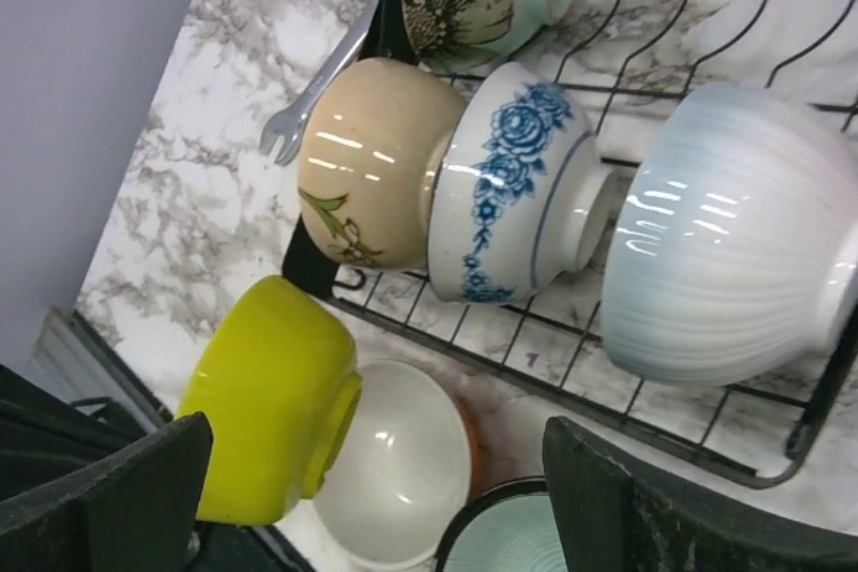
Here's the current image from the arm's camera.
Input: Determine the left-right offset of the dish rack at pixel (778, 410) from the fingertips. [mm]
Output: Close to 185 mm to the right.
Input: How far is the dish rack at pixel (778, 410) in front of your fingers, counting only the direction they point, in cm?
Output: 6.9 cm along the approach axis.
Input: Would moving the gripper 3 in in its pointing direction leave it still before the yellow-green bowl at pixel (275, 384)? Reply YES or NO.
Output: NO.
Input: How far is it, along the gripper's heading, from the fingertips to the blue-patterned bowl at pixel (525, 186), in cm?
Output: Something like 12.1 cm.
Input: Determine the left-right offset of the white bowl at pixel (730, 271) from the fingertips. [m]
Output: Roughly 0.113 m to the right.
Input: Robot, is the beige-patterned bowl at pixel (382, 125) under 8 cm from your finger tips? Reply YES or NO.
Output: NO.
